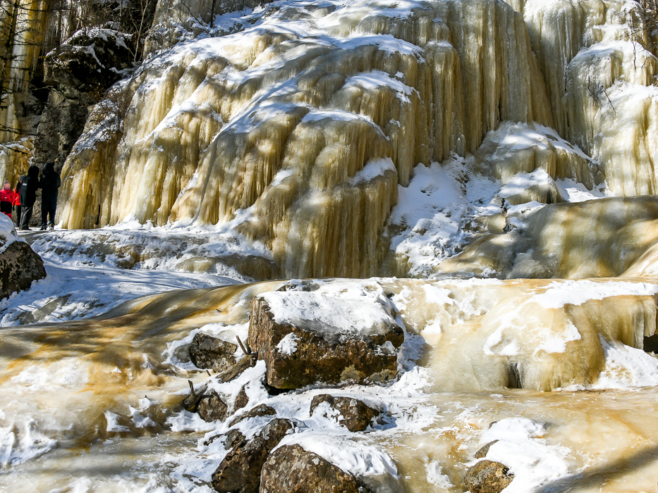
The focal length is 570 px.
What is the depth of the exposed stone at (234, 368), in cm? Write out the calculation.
Opposite edges: (218, 378), (256, 355)
True span: about 37.3 cm
Span in pixels = sqrt((256 - 218)^2 + (378 - 355)^2) = 44 px
Distance = focal length * true span / span in pixels = 570 * 37.3 / 44 = 483.2 cm
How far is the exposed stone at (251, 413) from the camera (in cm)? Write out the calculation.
Opposite edges: (228, 424), (276, 411)
True span: about 34.9 cm
Span in pixels = sqrt((276 - 228)^2 + (424 - 411)^2) = 50 px
Distance = focal length * true span / span in pixels = 570 * 34.9 / 50 = 397.9 cm
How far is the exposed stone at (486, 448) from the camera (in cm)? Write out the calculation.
Opposite edges: (475, 458), (496, 439)
True span: about 17.2 cm
Span in pixels = sqrt((496 - 475)^2 + (458 - 439)^2) = 28 px
Distance = focal length * true span / span in pixels = 570 * 17.2 / 28 = 350.1 cm
